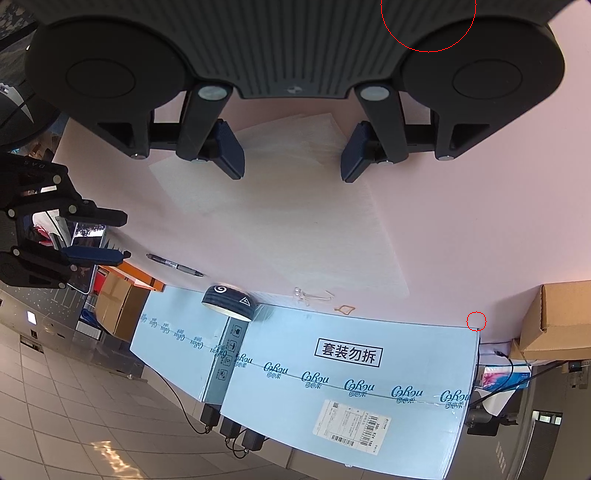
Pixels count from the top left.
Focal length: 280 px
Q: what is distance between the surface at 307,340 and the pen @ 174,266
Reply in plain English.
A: Roughly 30.8 cm in a straight line.
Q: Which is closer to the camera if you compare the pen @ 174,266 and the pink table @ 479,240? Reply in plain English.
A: The pink table, I think.
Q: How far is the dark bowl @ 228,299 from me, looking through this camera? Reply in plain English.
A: Depth: 52.2 cm.
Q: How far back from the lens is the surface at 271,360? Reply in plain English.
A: Somewhere near 53.8 cm.
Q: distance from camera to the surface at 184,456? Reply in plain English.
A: It's roughly 267.4 cm from the lens.
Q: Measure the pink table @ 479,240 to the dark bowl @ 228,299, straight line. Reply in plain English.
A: Around 45.1 cm.
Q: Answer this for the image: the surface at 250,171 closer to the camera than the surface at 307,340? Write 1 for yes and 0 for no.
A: 1
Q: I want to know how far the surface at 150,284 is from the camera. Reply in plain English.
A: 83.8 cm.
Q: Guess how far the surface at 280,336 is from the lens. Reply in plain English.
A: About 55.9 cm.
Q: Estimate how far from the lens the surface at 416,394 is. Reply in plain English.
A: Roughly 38.4 cm from the viewpoint.
